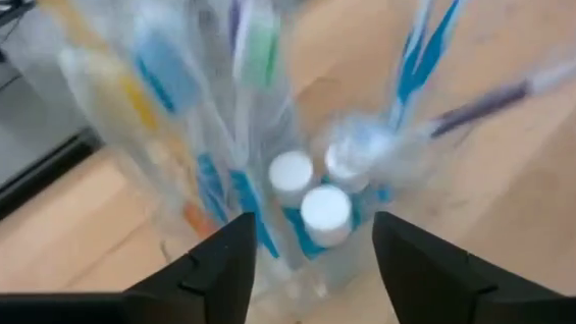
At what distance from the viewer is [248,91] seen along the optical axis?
0.132 meters

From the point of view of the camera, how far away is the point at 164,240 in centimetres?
26.3

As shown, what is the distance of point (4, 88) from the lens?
2.041 m

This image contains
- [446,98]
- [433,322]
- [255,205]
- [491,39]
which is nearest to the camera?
[433,322]

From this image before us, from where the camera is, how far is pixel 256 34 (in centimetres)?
12.2

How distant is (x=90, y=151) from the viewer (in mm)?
334

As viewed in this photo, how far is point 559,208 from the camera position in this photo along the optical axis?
0.219m

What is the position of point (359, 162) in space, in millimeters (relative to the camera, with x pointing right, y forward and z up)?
(33, 155, 0)

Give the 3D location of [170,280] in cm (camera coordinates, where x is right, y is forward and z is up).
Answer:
(-2.2, 6.2, -2.3)

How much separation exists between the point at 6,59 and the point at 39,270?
273.9 cm

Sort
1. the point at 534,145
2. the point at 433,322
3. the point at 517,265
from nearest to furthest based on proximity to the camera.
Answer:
the point at 433,322
the point at 517,265
the point at 534,145

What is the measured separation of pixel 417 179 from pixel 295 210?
128 mm

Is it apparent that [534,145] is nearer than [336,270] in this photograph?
No

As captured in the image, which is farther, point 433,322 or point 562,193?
point 562,193

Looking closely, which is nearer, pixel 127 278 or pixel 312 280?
pixel 312 280

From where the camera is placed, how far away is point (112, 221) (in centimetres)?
28.4

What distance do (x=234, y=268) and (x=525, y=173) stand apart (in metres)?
0.242

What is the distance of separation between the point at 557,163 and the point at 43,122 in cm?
218.7

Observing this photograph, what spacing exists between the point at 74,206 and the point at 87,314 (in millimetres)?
321

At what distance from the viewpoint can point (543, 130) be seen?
25.1 cm

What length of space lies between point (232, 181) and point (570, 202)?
8.84 inches

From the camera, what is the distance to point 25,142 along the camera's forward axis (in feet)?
5.628

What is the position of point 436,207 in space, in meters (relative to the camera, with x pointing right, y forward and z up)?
(0.106, 0.235, -0.032)
